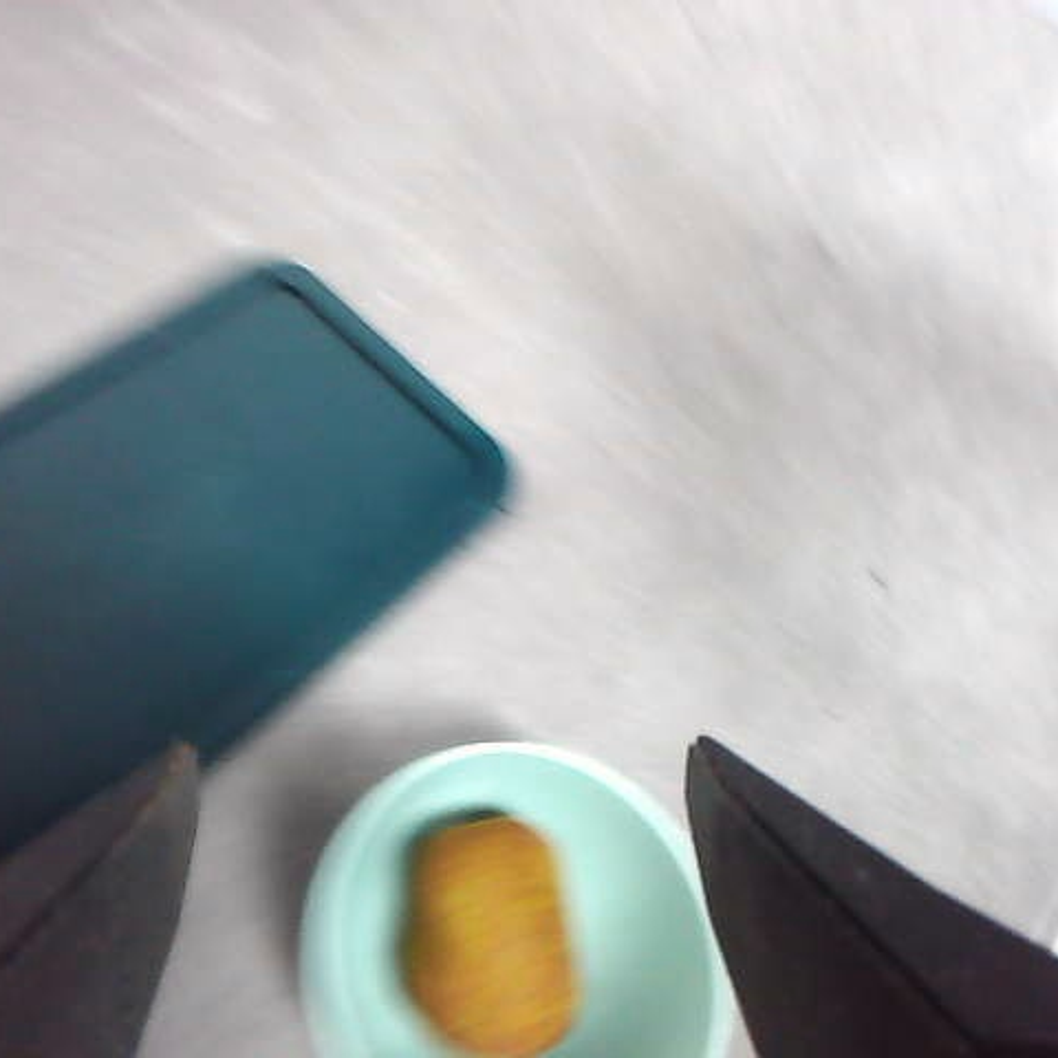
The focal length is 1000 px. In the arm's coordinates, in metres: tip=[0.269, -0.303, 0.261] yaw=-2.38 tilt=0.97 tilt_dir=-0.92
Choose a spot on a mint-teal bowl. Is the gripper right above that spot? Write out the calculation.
Mint-teal bowl: at (657, 1001)
Spot straight below the gripper: (334, 1037)
Error right in the picture: about 0.097 m
Error up in the picture: about 0.011 m
Picture right, in the arm's axes = (cos(yaw), sin(yaw)) = (cos(-2.38), sin(-2.38)) = (-0.724, -0.690)
Picture up, in the arm's axes = (-sin(yaw), cos(yaw)) = (0.690, -0.724)
Move = error right * picture right + error up * picture up = 0.097 * (-0.724, -0.690) + 0.011 * (0.690, -0.724) = (-0.063, -0.075) m
Goal = tip + move = (0.269, -0.303) + (-0.063, -0.075) = (0.206, -0.378) m
Length of the move = sqrt((-0.063)^2 + (-0.075)^2) = 0.098 m
Lined up (within 0.02 m)? 0.098 >= 0.02, so no
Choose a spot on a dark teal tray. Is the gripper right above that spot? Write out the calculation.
Dark teal tray: at (124, 563)
Spot straight below the gripper: (334, 1037)
Error right in the picture: about -0.087 m
Error up in the picture: about 0.155 m
Picture right, in the arm's axes = (cos(yaw), sin(yaw)) = (cos(-2.38), sin(-2.38)) = (-0.724, -0.690)
Picture up, in the arm's axes = (-sin(yaw), cos(yaw)) = (0.690, -0.724)
Move = error right * picture right + error up * picture up = -0.087 * (-0.724, -0.690) + 0.155 * (0.690, -0.724) = (0.170, -0.052) m
Goal = tip + move = (0.269, -0.303) + (0.170, -0.052) = (0.439, -0.355) m
Length of the move = sqrt(0.170^2 + (-0.052)^2) = 0.178 m
Lined up (within 0.02 m)? 0.178 >= 0.02, so no
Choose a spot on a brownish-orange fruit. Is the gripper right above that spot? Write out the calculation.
Brownish-orange fruit: at (486, 946)
Spot straight below the gripper: (334, 1037)
Error right in the picture: about 0.041 m
Error up in the picture: about 0.021 m
Picture right, in the arm's axes = (cos(yaw), sin(yaw)) = (cos(-2.38), sin(-2.38)) = (-0.724, -0.690)
Picture up, in the arm's axes = (-sin(yaw), cos(yaw)) = (0.690, -0.724)
Move = error right * picture right + error up * picture up = 0.041 * (-0.724, -0.690) + 0.021 * (0.690, -0.724) = (-0.015, -0.043) m
Goal = tip + move = (0.269, -0.303) + (-0.015, -0.043) = (0.254, -0.346) m
Length of the move = sqrt((-0.015)^2 + (-0.043)^2) = 0.046 m
Lined up (within 0.02 m)? 0.046 >= 0.02, so no
